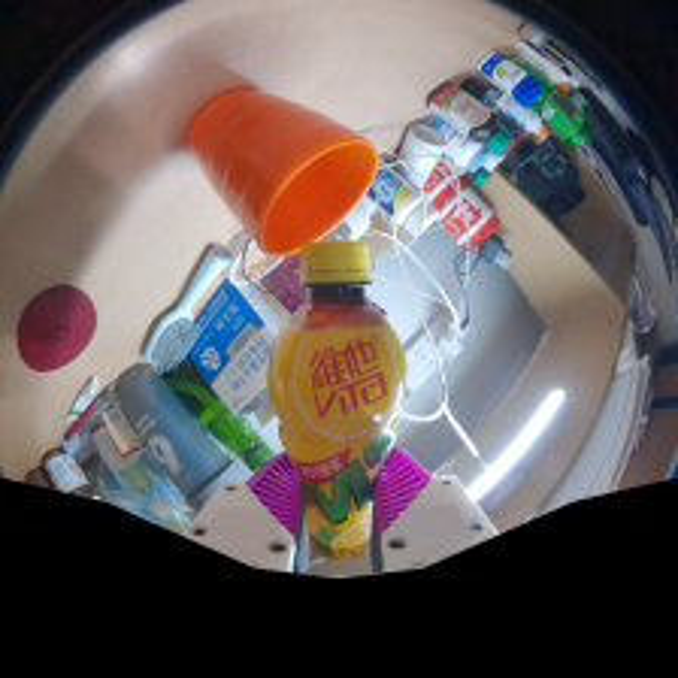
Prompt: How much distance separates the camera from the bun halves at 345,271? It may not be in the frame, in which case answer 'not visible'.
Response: not visible

